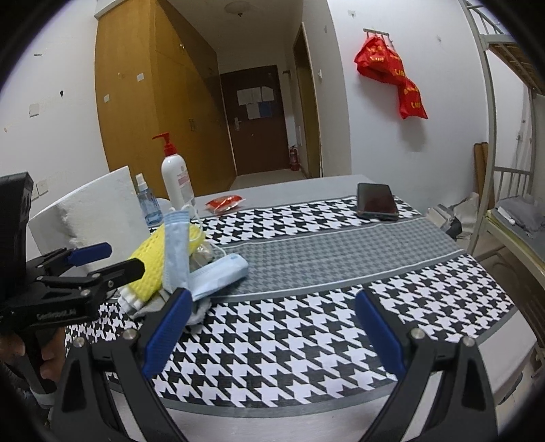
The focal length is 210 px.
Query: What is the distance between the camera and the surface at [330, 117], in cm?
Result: approx. 146.0 centimetres
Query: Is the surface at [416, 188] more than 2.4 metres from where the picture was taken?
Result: no
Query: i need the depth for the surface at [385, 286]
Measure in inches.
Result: approx. 7.8 inches
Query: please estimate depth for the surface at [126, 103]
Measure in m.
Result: approx. 1.050 metres
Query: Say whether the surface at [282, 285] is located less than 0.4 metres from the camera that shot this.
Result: yes
